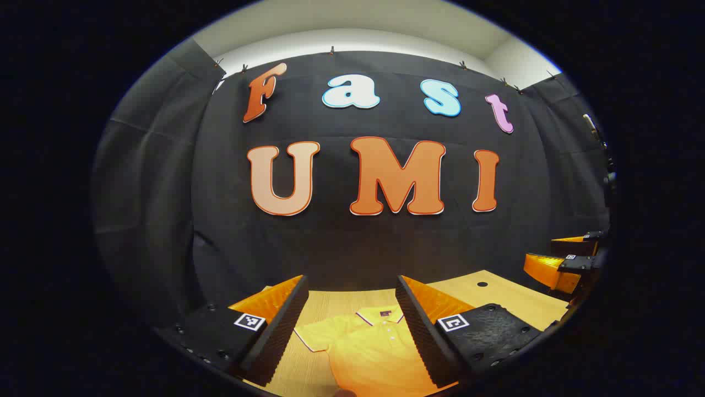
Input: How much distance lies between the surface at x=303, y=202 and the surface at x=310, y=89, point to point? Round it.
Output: 24 inches
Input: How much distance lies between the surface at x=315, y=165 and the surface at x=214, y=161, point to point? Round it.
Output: 19 inches
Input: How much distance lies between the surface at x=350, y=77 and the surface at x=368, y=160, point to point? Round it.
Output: 20 inches
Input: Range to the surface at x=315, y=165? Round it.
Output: 26 inches
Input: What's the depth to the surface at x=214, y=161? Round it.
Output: 24 inches
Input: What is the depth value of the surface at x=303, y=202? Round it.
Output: 26 inches
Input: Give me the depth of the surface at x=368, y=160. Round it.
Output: 25 inches
